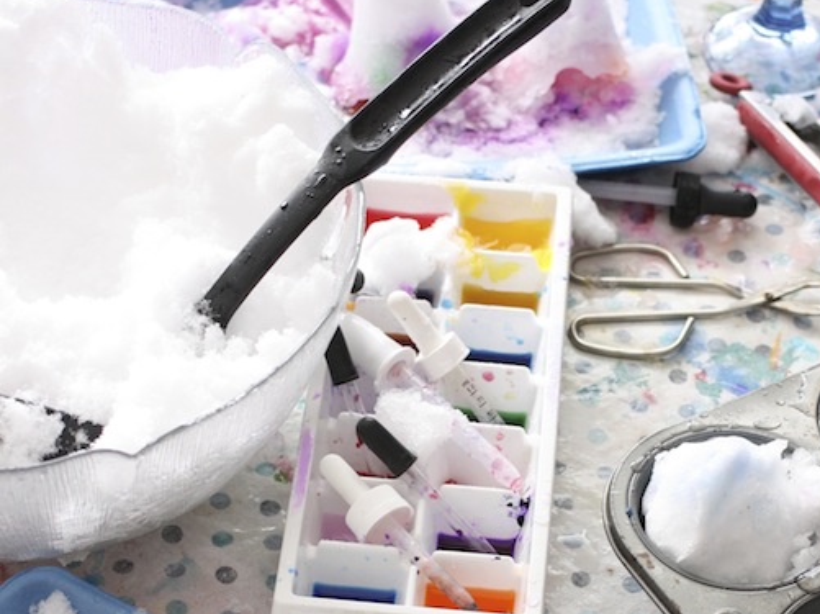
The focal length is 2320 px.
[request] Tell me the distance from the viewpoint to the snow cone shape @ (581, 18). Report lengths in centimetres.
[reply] It's about 127.0 cm away.
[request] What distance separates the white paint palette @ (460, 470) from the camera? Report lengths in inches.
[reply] Maybe 42.1 in.
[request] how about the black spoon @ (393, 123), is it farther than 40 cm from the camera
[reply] yes
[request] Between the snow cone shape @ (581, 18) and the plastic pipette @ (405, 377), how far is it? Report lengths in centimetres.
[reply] Best guess: 30.2 cm.
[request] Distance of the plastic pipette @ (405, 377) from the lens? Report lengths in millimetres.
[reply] 1074 mm or so.
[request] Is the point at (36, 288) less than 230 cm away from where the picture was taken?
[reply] yes
